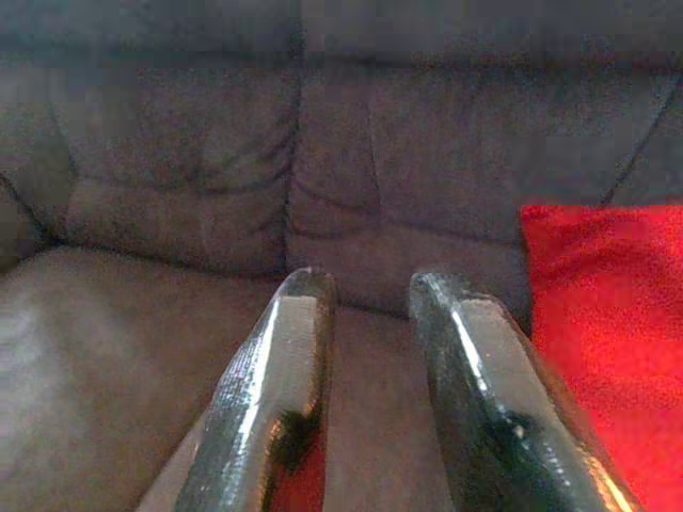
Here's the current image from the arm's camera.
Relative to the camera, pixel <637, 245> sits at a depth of 38 centimetres.
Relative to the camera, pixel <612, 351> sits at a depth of 36 centimetres.
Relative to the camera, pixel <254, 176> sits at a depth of 59 centimetres.
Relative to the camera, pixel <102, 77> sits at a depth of 62 centimetres.
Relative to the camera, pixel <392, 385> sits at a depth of 47 centimetres.
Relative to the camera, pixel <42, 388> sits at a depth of 48 centimetres.
